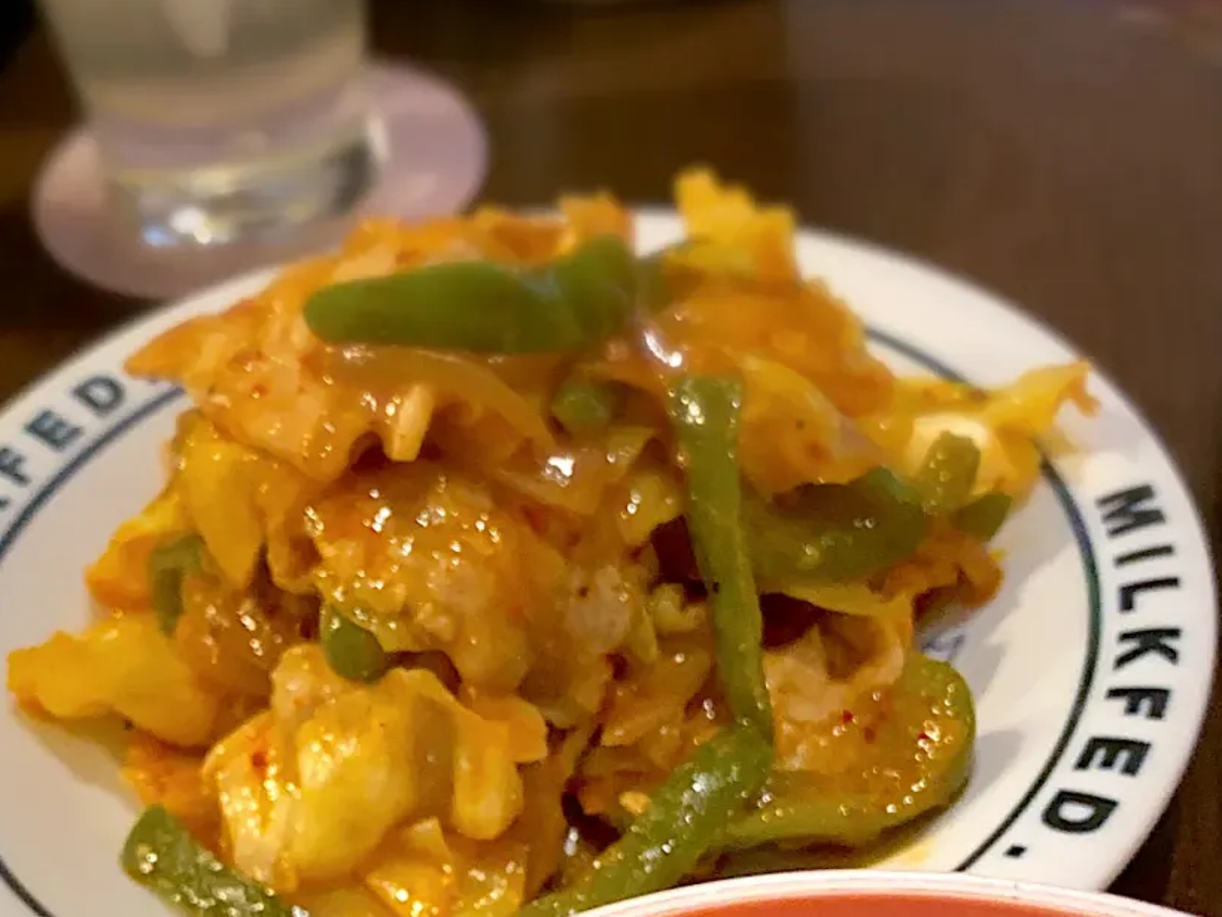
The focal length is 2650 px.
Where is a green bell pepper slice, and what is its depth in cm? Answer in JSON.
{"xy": [723, 537], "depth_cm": 40.2}
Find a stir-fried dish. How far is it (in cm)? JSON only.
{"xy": [537, 577], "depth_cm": 39.5}
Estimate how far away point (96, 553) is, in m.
0.443
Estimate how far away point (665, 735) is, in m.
0.409
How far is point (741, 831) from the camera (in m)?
0.396
